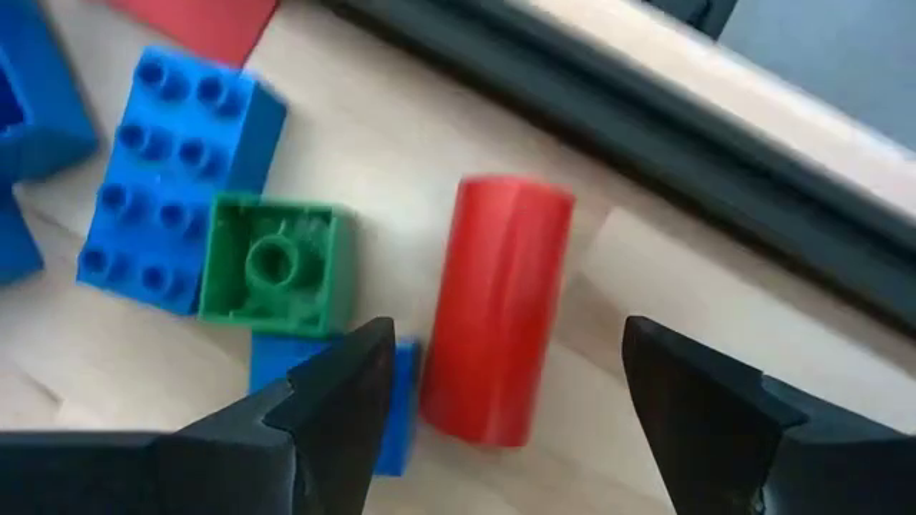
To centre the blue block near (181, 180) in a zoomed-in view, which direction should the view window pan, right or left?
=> left
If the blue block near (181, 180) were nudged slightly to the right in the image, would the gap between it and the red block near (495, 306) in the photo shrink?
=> yes
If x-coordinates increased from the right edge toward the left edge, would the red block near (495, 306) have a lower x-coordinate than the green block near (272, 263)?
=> yes
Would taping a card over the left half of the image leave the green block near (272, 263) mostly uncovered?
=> no
